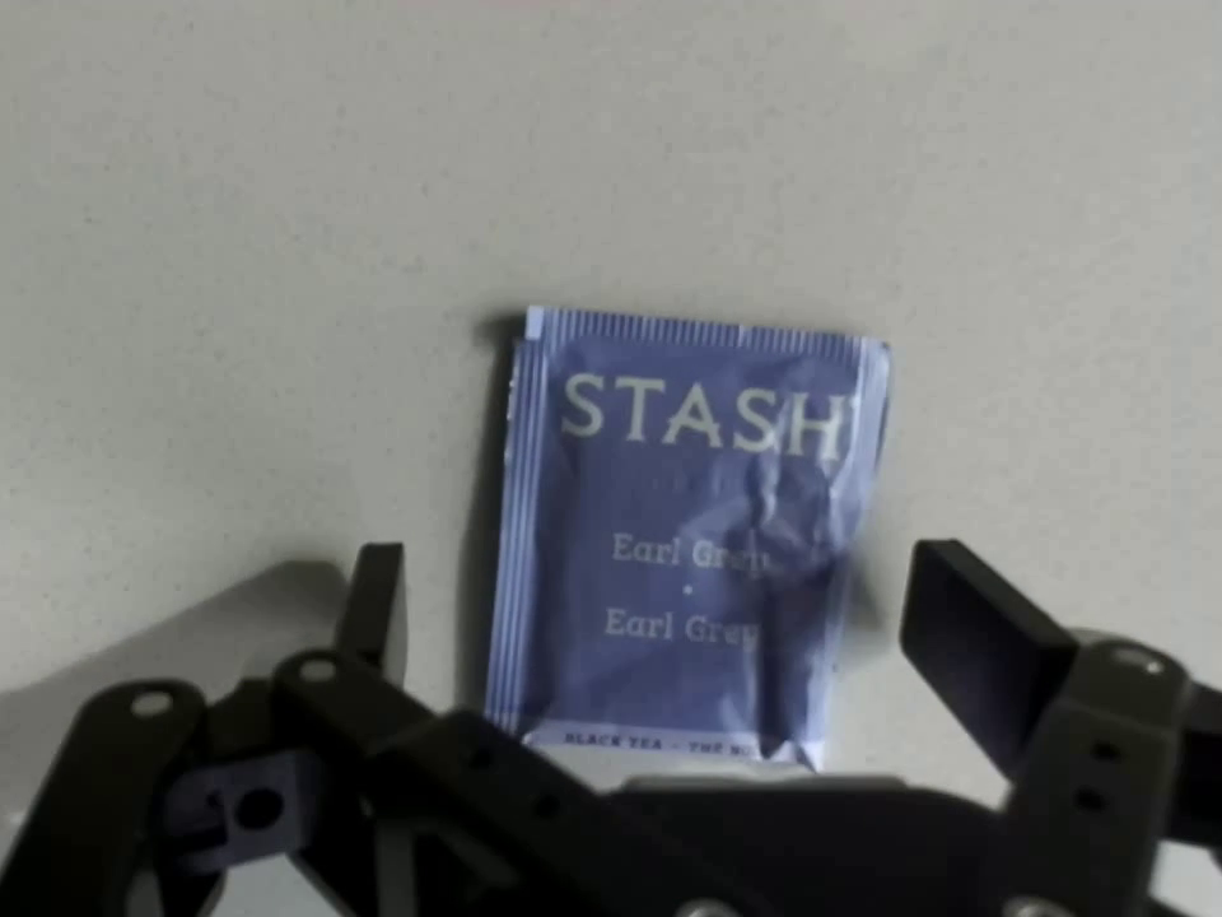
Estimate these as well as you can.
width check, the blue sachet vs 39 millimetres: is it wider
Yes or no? Yes.
